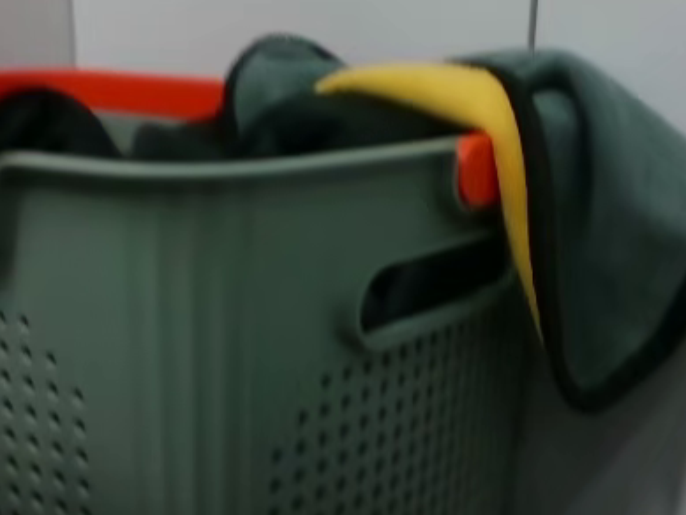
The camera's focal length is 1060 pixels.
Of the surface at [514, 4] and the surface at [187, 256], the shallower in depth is the surface at [187, 256].
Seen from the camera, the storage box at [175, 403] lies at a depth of 313 mm.
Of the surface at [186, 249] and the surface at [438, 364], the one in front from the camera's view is the surface at [186, 249].
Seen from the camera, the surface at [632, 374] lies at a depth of 400 mm.
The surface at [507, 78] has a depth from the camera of 376 mm.
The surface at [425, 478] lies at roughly 404 mm from the camera.
